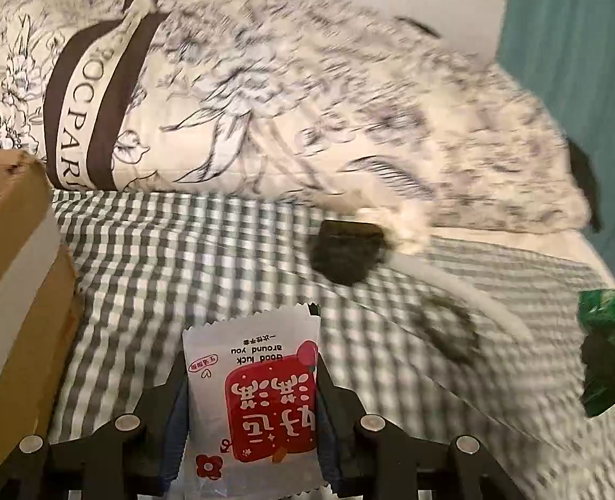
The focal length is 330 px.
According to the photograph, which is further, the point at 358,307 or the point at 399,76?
the point at 399,76

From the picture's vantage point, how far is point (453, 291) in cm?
33.6

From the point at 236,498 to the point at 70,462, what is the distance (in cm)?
5.5

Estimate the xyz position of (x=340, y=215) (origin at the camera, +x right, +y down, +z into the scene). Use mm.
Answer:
(39, -40, 386)

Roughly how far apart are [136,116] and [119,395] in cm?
30.4

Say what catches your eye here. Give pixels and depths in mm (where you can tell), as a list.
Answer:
- white tube (475, 297): 336 mm
- teal curtain (592, 71)
- rolled floral quilt (234, 88): 352 mm
- grey checked sheet (181, 254): 292 mm
- red label (250, 403): 93 mm

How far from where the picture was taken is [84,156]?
1.018 ft

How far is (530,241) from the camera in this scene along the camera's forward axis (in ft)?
1.53

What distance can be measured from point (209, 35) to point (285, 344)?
46.8cm

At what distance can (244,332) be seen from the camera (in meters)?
0.11

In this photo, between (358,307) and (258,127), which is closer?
(358,307)

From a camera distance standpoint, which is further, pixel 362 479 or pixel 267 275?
pixel 267 275

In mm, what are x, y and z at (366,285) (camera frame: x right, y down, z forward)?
(58, 34, 320)

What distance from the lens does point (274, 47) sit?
38.1cm

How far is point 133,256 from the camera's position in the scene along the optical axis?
0.913 feet

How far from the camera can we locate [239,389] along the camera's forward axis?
0.10 m

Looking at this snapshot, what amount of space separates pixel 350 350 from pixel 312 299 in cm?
5.8

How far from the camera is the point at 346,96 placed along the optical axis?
0.38 meters
